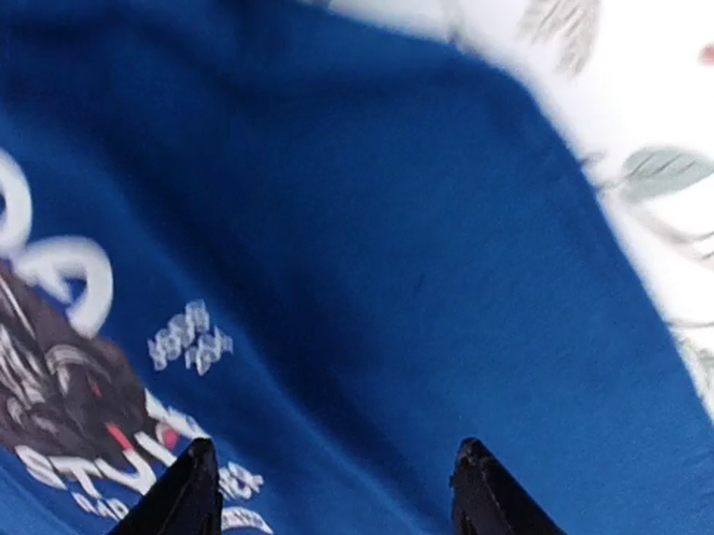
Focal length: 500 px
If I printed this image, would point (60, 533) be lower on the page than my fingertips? Yes
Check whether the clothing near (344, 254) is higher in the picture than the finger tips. Yes
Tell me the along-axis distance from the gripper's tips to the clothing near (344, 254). 2.0in
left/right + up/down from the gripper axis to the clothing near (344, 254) Right by 0.1in, up by 0.8in
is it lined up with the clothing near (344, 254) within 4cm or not Yes
